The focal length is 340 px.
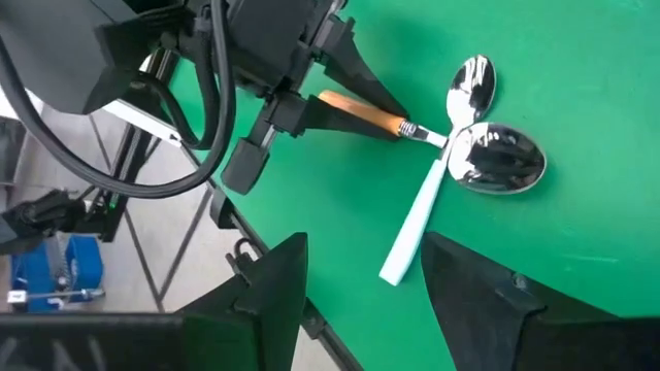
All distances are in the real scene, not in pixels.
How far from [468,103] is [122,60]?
0.19 metres

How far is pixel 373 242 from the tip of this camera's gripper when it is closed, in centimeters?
14.4

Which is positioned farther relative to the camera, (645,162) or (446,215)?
(446,215)

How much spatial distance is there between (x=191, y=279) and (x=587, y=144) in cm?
212.6

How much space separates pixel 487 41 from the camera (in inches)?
8.43

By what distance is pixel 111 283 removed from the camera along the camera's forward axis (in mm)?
2851

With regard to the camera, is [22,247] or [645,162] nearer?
[645,162]

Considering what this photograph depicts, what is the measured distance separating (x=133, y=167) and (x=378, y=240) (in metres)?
0.51

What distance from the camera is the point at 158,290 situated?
88.54 inches

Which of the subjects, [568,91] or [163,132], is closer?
[568,91]

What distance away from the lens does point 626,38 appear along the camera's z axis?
0.17 meters

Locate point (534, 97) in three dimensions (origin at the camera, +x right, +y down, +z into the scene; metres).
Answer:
(0.118, -0.052, 0.192)

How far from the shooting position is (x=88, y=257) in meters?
3.03

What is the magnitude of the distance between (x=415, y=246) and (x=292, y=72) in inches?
5.36

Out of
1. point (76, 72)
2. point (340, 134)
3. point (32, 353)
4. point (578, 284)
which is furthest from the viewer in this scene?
point (340, 134)

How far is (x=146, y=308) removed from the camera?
2.33m

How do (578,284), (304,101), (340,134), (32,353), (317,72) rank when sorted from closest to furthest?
(32,353) < (578,284) < (304,101) < (340,134) < (317,72)

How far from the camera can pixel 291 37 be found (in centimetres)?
17.5

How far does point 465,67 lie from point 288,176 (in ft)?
0.59

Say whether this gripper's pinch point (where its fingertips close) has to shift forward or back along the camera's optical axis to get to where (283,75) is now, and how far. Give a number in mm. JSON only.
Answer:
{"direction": "forward", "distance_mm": 77}

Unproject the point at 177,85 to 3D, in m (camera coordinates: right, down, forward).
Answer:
(-0.234, -0.156, 0.509)

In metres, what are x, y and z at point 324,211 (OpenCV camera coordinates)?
(-0.005, 0.021, 0.286)

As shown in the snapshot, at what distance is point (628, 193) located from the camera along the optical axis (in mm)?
161

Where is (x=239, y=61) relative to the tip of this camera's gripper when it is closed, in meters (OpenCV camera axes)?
(-0.059, -0.086, 0.070)

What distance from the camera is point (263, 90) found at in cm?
20.5

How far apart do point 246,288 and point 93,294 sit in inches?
146.61

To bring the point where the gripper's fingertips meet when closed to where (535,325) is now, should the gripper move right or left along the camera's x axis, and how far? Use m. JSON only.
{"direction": "right", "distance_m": 0.024}
